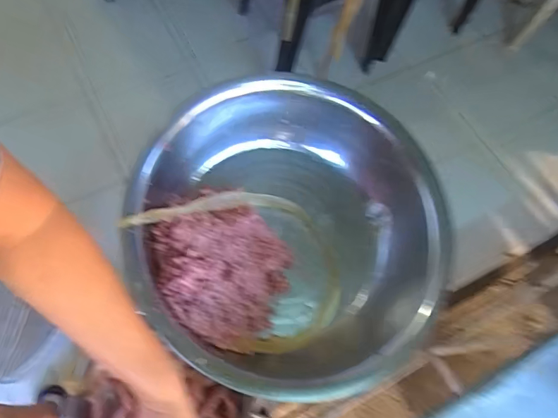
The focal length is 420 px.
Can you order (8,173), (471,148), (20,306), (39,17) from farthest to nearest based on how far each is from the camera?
(39,17) > (471,148) > (20,306) > (8,173)

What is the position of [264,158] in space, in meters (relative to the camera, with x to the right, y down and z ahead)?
(-0.033, -0.113, 0.967)

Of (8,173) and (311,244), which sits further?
(311,244)

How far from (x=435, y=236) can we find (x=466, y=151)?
93.2 centimetres

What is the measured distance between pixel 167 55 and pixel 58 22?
20.71 inches

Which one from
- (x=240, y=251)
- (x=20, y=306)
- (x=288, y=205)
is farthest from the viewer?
(x=288, y=205)

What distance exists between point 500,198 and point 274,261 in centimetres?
101.1

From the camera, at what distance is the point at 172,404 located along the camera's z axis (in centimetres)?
40.4

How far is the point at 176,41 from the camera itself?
5.349ft

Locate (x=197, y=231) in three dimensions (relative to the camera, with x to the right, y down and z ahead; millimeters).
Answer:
(-152, 42, 772)

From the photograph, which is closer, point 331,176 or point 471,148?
point 331,176

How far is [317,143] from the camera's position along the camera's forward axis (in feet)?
3.075

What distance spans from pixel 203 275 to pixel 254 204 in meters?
0.223

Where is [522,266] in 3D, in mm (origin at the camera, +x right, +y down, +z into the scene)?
(791, 188, 1475)

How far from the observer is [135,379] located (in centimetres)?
40.4

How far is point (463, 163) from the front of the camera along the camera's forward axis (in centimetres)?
155.1

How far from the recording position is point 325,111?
901 millimetres

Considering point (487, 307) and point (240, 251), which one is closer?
point (240, 251)

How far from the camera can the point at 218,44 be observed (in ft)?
5.952

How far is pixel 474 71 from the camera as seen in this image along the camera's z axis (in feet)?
6.101

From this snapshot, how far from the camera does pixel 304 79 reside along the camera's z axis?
0.872m

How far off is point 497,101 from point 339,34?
0.762 metres

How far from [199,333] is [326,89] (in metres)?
0.537
